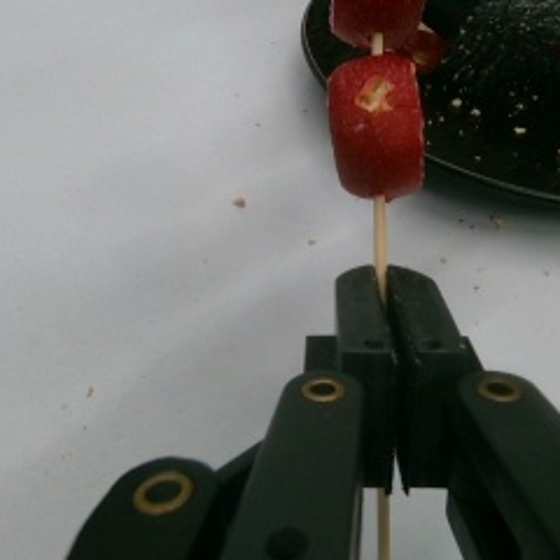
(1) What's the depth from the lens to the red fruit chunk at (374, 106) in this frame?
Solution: 8 centimeters
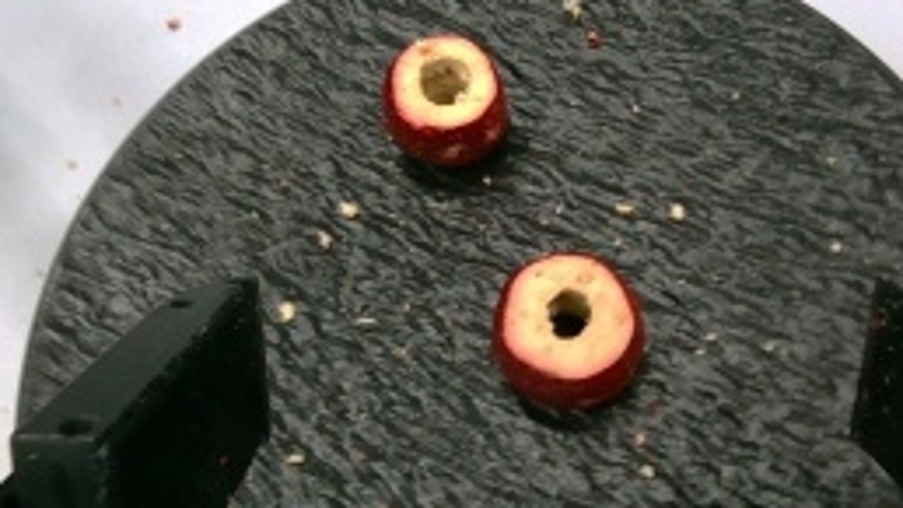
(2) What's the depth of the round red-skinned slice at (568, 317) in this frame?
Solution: 15 centimeters
